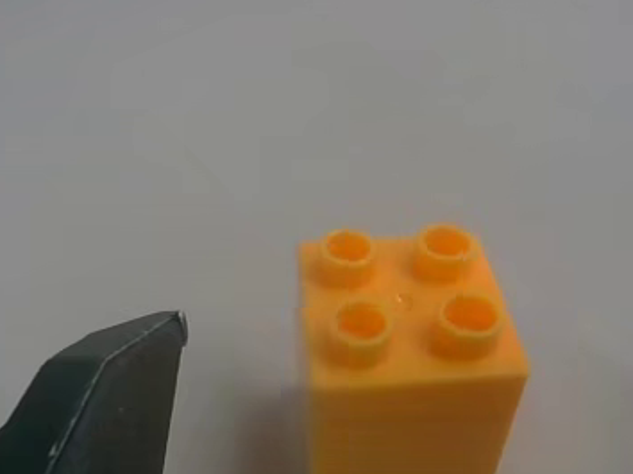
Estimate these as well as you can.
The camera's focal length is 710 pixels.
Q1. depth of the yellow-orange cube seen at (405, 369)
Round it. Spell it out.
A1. Ten centimetres.

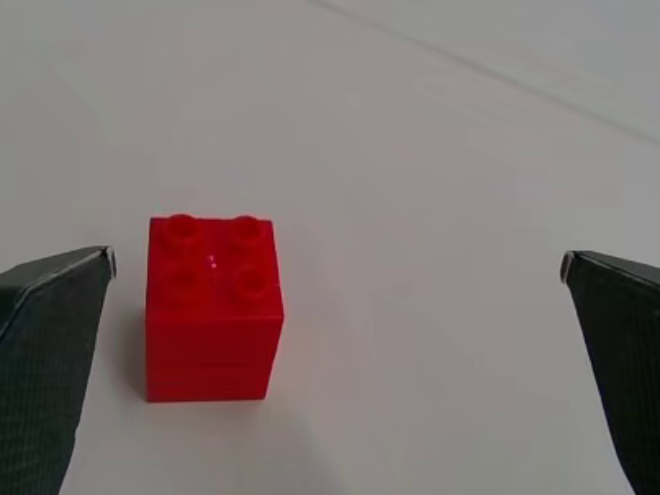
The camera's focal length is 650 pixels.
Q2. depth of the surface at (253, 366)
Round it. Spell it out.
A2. Fifteen centimetres.

